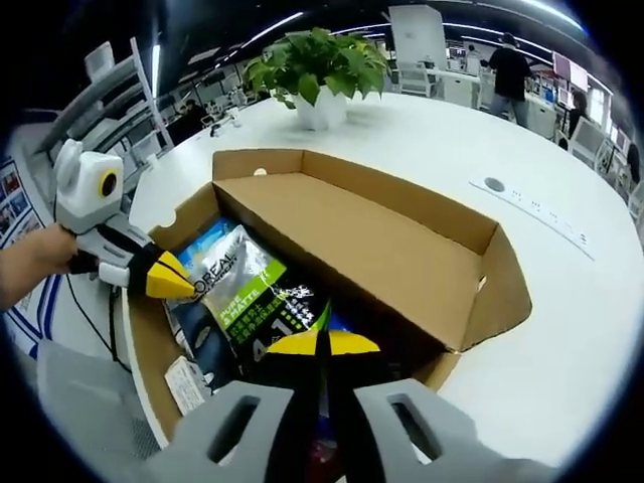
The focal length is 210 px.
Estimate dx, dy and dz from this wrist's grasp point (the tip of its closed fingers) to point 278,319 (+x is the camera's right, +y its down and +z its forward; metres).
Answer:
(-0.042, 0.001, 0.010)

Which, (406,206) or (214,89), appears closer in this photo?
(406,206)

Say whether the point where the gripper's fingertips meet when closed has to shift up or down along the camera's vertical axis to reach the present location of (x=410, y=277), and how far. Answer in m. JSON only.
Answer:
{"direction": "up", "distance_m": 0.031}

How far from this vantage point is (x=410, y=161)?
34.3cm

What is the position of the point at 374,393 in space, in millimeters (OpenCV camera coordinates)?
(17, 52, 55)

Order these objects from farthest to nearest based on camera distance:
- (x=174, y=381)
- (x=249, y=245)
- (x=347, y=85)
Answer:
(x=347, y=85) → (x=249, y=245) → (x=174, y=381)

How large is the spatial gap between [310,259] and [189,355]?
15.9 cm

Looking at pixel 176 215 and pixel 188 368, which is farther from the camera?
pixel 176 215

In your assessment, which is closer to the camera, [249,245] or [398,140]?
[249,245]

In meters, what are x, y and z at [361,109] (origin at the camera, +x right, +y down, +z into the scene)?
(0.135, -0.447, 0.630)

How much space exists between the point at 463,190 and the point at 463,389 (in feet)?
0.884

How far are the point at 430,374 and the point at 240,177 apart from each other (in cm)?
29.0

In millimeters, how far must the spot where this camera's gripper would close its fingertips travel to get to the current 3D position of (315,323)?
16

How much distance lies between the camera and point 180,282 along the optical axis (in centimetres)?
15.7

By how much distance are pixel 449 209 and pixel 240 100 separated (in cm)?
623.5

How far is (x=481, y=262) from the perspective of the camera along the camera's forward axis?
0.159 meters

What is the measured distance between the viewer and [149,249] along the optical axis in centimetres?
15.6

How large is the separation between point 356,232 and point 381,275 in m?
0.054

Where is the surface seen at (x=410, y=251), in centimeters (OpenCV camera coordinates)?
(6.8, 1.0, 15.5)

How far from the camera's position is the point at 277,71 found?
1.252 feet

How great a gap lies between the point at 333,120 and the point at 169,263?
524mm

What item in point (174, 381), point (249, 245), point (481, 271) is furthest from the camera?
point (249, 245)

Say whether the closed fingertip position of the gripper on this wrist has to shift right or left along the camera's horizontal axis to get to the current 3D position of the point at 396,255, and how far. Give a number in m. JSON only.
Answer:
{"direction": "right", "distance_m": 0.042}

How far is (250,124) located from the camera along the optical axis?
0.815 meters

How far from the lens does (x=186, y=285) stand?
0.161 metres

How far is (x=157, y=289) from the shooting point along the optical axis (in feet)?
0.456

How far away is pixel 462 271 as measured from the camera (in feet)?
0.462
